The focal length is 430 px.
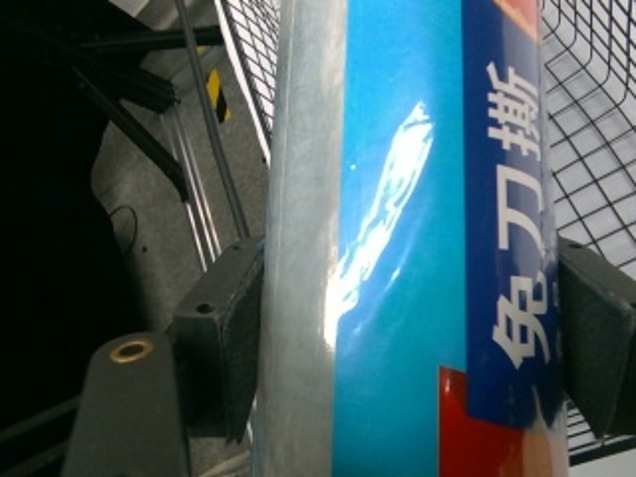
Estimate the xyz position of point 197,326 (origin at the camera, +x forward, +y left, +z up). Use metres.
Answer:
(0.069, 0.019, -0.014)

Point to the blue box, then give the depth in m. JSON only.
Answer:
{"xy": [414, 247], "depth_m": 0.060}

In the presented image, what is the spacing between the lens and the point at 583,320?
0.235 feet

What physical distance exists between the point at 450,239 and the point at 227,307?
3.7 centimetres

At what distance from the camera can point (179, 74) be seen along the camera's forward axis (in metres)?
1.468

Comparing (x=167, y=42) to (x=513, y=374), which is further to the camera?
(x=167, y=42)

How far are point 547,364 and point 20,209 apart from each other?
1.398 m

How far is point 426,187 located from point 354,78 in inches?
0.85

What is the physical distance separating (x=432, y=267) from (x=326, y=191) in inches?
0.79

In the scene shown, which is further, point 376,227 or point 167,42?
point 167,42

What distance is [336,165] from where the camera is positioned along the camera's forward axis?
67mm

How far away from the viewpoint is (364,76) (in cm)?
6.7

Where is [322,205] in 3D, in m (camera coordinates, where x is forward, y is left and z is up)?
(0.067, -0.001, 0.005)

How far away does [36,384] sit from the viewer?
3.465 feet

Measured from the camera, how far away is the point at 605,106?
22.3 cm

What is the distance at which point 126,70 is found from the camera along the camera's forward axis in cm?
138.9

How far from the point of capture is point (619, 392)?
6.4 cm

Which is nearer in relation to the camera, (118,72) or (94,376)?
(94,376)
